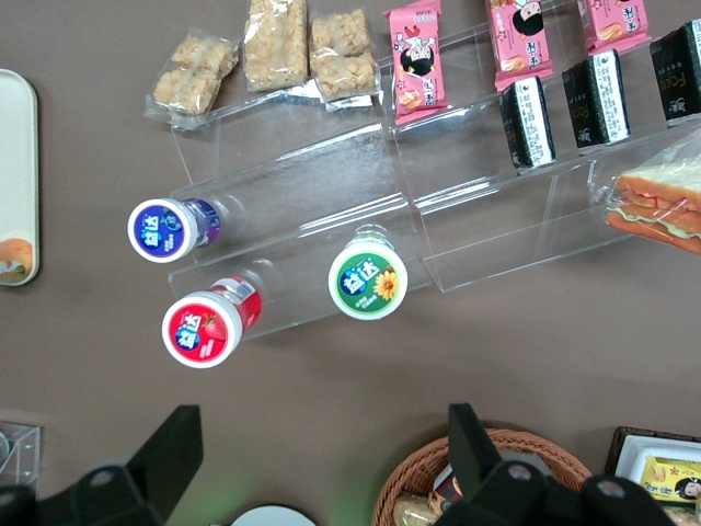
Give me the range from the camera to the wrapped sandwich. (Unit: cm) Return JSON. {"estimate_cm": 31.0}
depth of the wicker basket
(Unit: cm) Return JSON. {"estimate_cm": 53.0}
Which of the red-lidded canister seen at [202, 328] and the blue-lidded canister seen at [164, 229] is at the front, depth-wise? Return JSON. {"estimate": "red-lidded canister"}
i need the depth for the green gum
(Unit: cm) Return JSON. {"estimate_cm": 29.3}
Figure out the length of the blue-lidded canister seen at [164, 229]. (Unit: cm) Return JSON. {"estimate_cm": 8.8}
Estimate the blue-lidded canister seen at [164, 229]'s real width, not how big it looks in the image. (Unit: cm) Return JSON. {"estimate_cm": 5.2}
